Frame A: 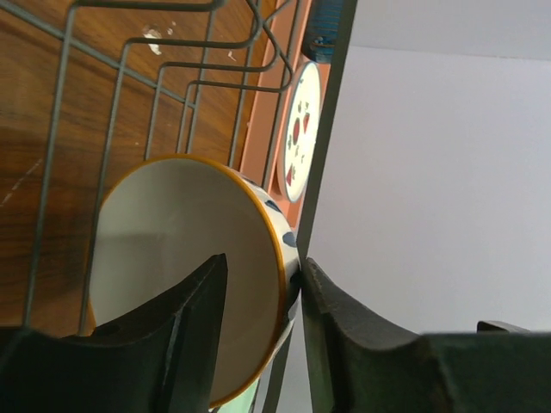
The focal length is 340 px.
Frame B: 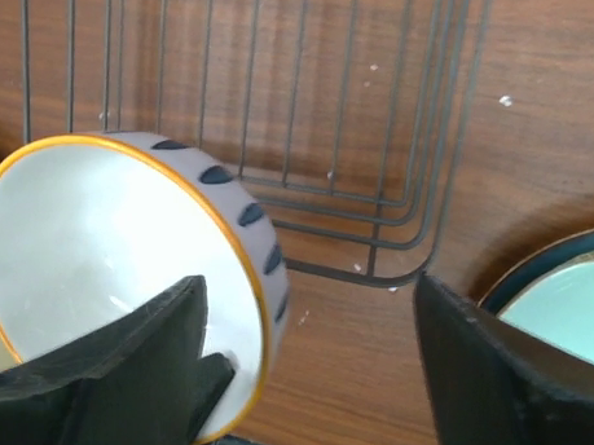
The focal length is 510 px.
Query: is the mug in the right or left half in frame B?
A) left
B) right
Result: A
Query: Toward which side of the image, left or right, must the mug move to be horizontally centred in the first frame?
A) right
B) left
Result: A
